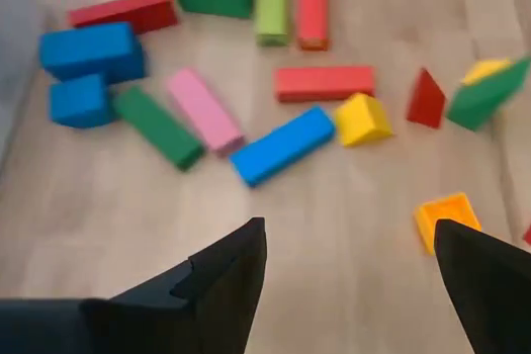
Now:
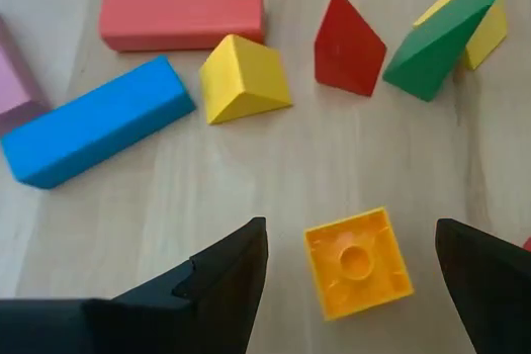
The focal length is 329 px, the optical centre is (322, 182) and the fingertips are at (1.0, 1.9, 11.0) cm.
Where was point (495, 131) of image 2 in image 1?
[515, 149]
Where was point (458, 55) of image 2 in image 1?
[497, 104]
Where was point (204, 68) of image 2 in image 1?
[340, 113]
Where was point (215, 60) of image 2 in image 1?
[350, 108]
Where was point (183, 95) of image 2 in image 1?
[332, 131]
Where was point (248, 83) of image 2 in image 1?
[374, 123]
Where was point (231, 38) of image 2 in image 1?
[362, 96]
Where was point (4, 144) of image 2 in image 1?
[232, 160]
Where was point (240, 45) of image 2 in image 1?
[368, 100]
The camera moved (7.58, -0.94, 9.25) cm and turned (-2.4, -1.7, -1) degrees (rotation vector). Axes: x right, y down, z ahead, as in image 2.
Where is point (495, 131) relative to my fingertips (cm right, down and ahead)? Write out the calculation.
Match in image 1: (515, 149)
Lens distortion: small
With the camera's turn undone = (515, 149) rotated by (2.4, 1.7, 1) degrees = (530, 138)
Disparity in x = 530 - 495 = 35 px
Pixels from centre = 530 - 322 = 208 px
Depth = (focal length × move right - pixels from centre × move ahead) / disparity = (329 × 7.58 - 208 × 9.25) / 35 = (2493.82 - 1924) / 35 = 569.82 / 35 = 16.3 cm
Right of the camera = (x - centre x) × depth / focal length = (495 - 322) × 16.3 / 329 = 8.6 cm
Down from the camera = (y - centre y) × depth / focal length = (131 - 182) × 16.3 / 329 = -2.5 cm
Offset = (right, down, depth) - fingertips = (8.6, -2.5, 16.3) - (1.0, 1.9, 11.0) = (7.6, -4.4, 5.3) cm
Would the fingertips close on that exact spot? no
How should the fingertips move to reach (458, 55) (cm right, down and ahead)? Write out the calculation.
Match in image 1: (497, 104)
Lens distortion: small
With the camera's turn undone = (497, 104) rotated by (2.4, 1.7, 1) degrees = (513, 91)
Disparity in x = 513 - 458 = 55 px
Pixels from centre = 513 - 322 = 191 px
Depth = (focal length × move right - pixels from centre × move ahead) / disparity = (329 × 7.58 - 191 × 9.25) / 55 = (2493.82 - 1766.75) / 55 = 727.07 / 55 = 13.2 cm
Right of the camera = (x - centre x) × depth / focal length = (458 - 322) × 13.2 / 329 = 5.5 cm
Down from the camera = (y - centre y) × depth / focal length = (55 - 182) × 13.2 / 329 = -5.1 cm
Offset = (right, down, depth) - fingertips = (5.5, -5.1, 13.2) - (1.0, 1.9, 11.0) = (4.5, -7.0, 2.2) cm
Would the fingertips close on that exact spot? no
